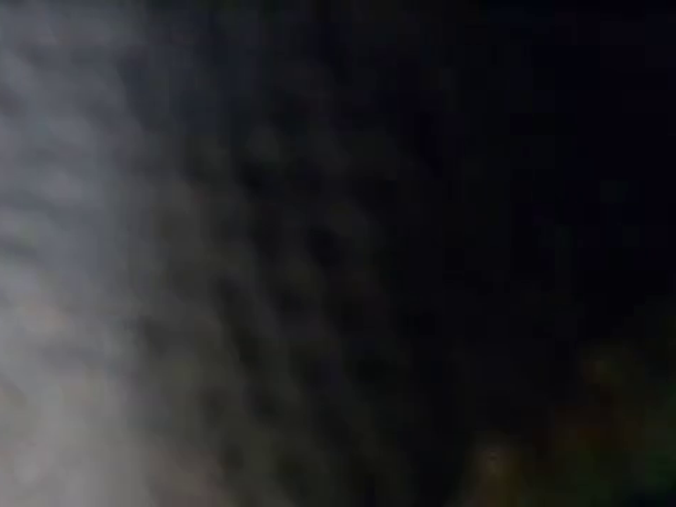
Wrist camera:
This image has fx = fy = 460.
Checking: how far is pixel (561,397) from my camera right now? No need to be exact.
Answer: 0.03 m
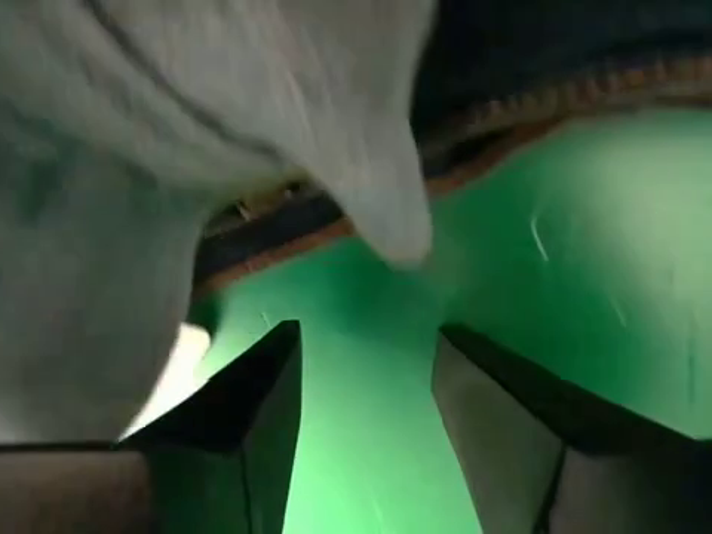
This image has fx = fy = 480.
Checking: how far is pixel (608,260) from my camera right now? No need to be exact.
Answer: 0.10 m
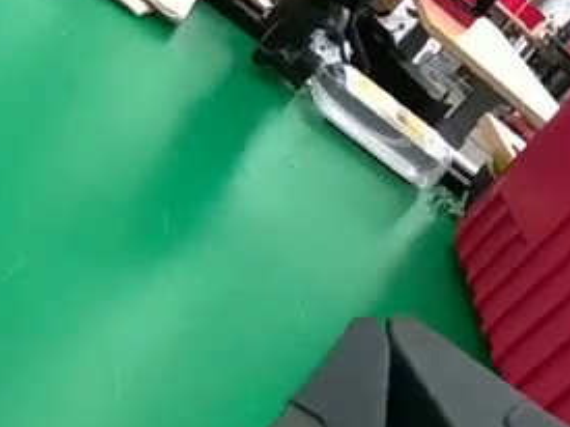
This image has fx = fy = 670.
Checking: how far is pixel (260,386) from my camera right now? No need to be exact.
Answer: 0.32 m
